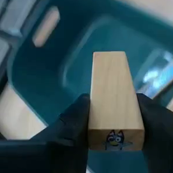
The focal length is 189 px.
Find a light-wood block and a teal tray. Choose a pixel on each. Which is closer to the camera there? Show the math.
Light-wood block: pixel (113, 90), depth: about 10.1 cm
Teal tray: pixel (80, 63), depth: about 26.1 cm
Compare the depths: 10.1 < 26.1
Answer: light-wood block
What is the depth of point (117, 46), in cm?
24.3
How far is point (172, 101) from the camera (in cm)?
18.6
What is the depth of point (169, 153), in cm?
6.4
